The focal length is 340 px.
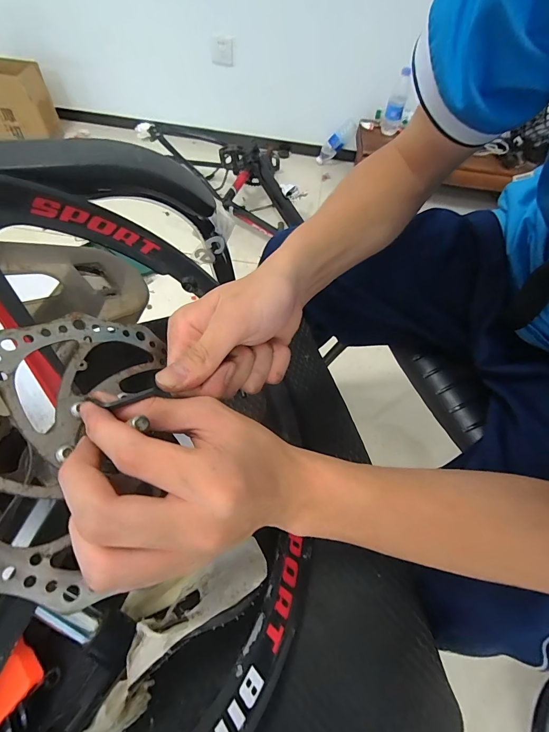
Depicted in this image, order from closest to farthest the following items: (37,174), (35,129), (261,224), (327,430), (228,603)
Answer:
(228,603) < (37,174) < (327,430) < (261,224) < (35,129)

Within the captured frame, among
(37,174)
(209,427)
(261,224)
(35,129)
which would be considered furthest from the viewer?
(35,129)

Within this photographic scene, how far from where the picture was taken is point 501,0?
0.20 metres

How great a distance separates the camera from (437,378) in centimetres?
50.7

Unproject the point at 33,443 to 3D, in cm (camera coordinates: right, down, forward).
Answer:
(-11.8, 3.8, 16.7)

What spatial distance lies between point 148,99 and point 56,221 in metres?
1.75

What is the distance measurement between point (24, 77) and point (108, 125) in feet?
1.14

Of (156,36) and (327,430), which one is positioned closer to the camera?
(327,430)

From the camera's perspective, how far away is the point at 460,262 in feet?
1.47

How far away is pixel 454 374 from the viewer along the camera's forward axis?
1.648ft

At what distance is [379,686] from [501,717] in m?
0.61

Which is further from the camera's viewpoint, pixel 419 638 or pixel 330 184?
pixel 330 184

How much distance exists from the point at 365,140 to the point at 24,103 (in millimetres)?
1389

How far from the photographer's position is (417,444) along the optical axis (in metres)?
0.83

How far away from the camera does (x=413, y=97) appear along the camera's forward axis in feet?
4.25

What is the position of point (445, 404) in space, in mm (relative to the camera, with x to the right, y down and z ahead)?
(245, 55, 487)

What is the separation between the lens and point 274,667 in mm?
250

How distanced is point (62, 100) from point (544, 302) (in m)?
2.05

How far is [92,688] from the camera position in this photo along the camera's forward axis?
0.25 metres

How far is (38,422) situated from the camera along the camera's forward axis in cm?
21.4

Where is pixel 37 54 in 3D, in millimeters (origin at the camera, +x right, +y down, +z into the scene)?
(-988, -1296, 1418)

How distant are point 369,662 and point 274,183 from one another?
4.936 feet
